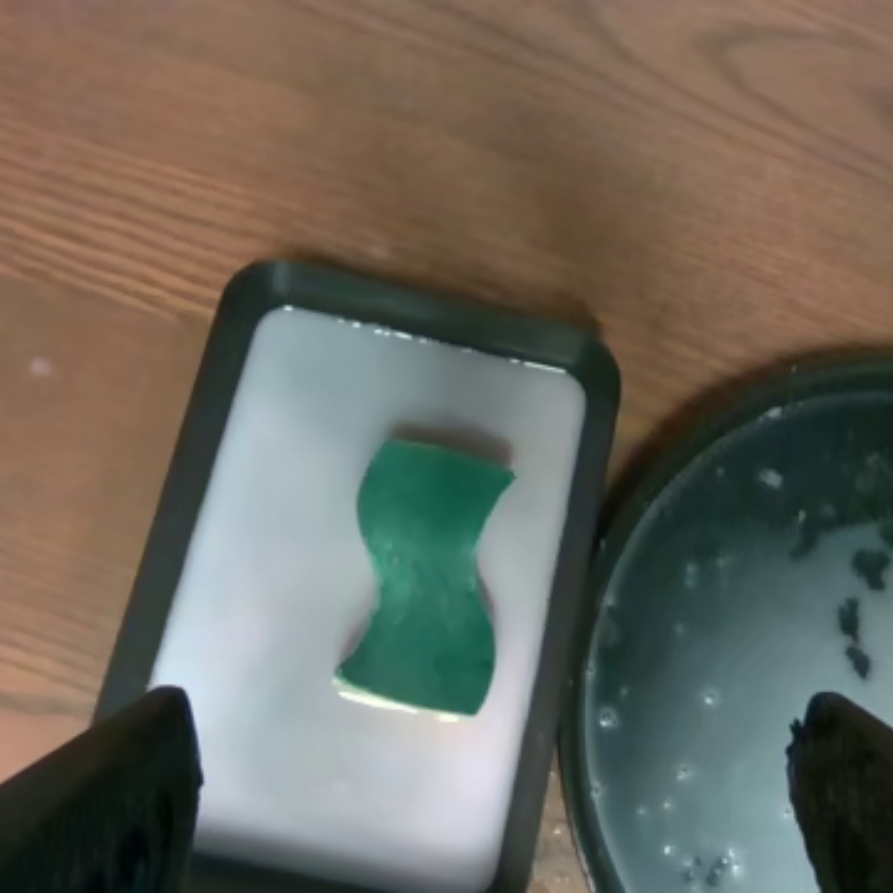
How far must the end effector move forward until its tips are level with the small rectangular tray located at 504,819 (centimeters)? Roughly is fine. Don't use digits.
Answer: Eighteen centimetres
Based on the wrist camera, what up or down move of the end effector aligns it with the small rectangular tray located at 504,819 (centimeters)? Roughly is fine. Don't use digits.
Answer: Twenty-four centimetres down
